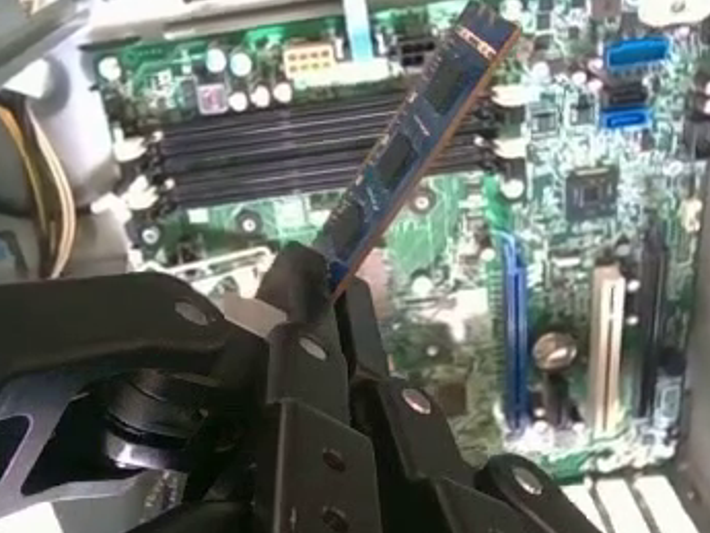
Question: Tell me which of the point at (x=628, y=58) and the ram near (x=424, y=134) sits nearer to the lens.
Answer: The ram near (x=424, y=134), it seems.

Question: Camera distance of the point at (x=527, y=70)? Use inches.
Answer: I'd estimate 13in.

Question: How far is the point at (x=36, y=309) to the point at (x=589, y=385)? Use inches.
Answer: Roughly 13in.

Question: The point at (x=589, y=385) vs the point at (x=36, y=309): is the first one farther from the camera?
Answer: yes

